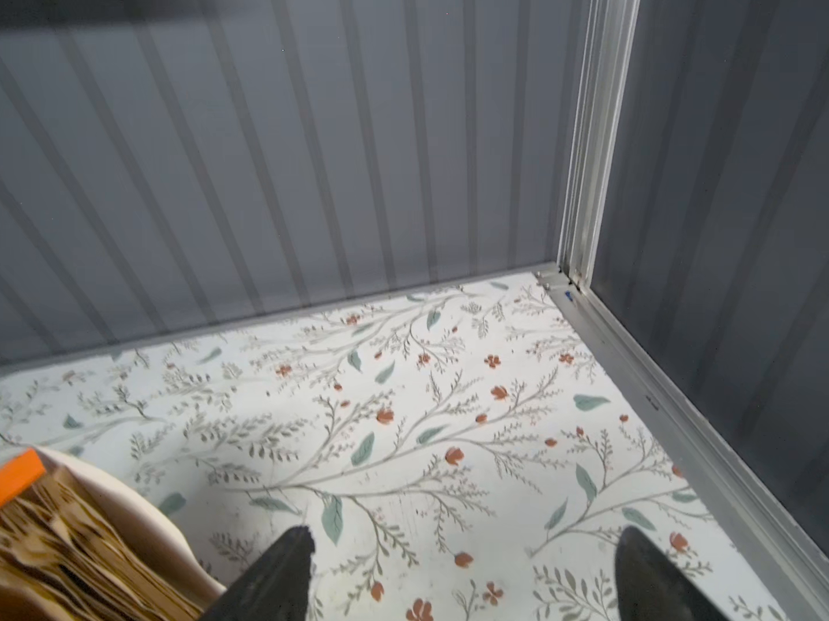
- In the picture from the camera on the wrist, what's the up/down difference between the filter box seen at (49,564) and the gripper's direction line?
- 80 mm down
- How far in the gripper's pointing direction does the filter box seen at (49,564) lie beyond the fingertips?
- Roughly 50 mm
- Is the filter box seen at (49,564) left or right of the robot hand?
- Left
